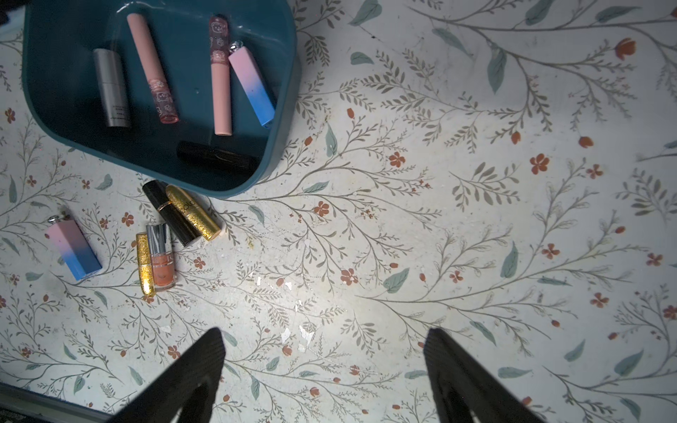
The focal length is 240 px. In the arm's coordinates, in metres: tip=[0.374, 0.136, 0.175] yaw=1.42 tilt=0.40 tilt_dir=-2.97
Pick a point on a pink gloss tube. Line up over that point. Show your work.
Pink gloss tube: at (137, 22)
Spot straight below the gripper: (349, 244)
Gap right in the image: about -0.214 m
Gap up in the image: about 0.209 m
Image right, in the arm's axes = (cos(yaw), sin(yaw)) = (cos(1.42), sin(1.42)) = (0.150, 0.989)
Image up, in the arm's axes = (-sin(yaw), cos(yaw)) = (-0.989, 0.150)
Move = gap right * image right + gap up * image up = -0.214 * (0.150, 0.989) + 0.209 * (-0.989, 0.150) = (-0.239, -0.180) m
Goal = tip + move = (0.374, 0.136) + (-0.239, -0.180) = (0.135, -0.044) m
Distance to move = sqrt((-0.239)^2 + (-0.180)^2) = 0.299 m
Lined up already (within 0.02 m)? 0.299 >= 0.02, so no
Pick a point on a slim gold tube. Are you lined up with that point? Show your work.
Slim gold tube: at (142, 238)
Spot straight below the gripper: (349, 244)
Gap right in the image: about -0.241 m
Gap up in the image: about -0.001 m
Image right, in the arm's axes = (cos(yaw), sin(yaw)) = (cos(1.42), sin(1.42)) = (0.150, 0.989)
Image up, in the arm's axes = (-sin(yaw), cos(yaw)) = (-0.989, 0.150)
Move = gap right * image right + gap up * image up = -0.241 * (0.150, 0.989) + (-0.001) * (-0.989, 0.150) = (-0.035, -0.238) m
Goal = tip + move = (0.374, 0.136) + (-0.035, -0.238) = (0.339, -0.102) m
Distance to move = sqrt((-0.035)^2 + (-0.238)^2) = 0.241 m
Lined up (within 0.02 m)? 0.241 >= 0.02, so no
